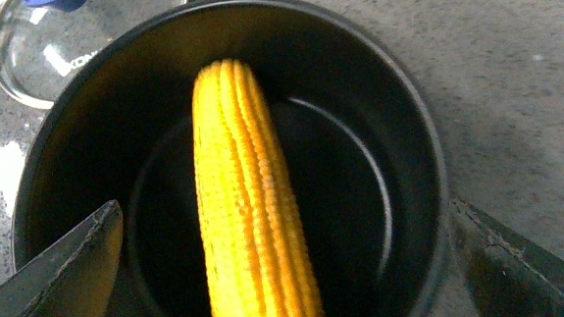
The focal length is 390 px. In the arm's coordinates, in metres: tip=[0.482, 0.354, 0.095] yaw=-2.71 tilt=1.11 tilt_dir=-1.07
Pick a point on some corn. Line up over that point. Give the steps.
Corn: pixel (266, 304)
Going straight down, the gripper lands at: (291, 276)
Gap right in the image ≈ -0.011 m
Gap up in the image ≈ -0.012 m
Image right, in the arm's axes = (cos(yaw), sin(yaw)) = (cos(-2.71), sin(-2.71)) = (-0.908, -0.418)
Image up, in the arm's axes = (-sin(yaw), cos(yaw)) = (0.418, -0.908)
Move = gap right × image right + gap up × image up = -0.011 × (-0.908, -0.418) + (-0.012) × (0.418, -0.908) = (0.005, 0.015) m
Target = tip + move = (0.482, 0.354) + (0.005, 0.015) = (0.487, 0.369) m
Length of the move = √(0.005² + 0.015²) = 0.016 m
Already lined up (within 0.02 m)? 0.016 < 0.02, so yes
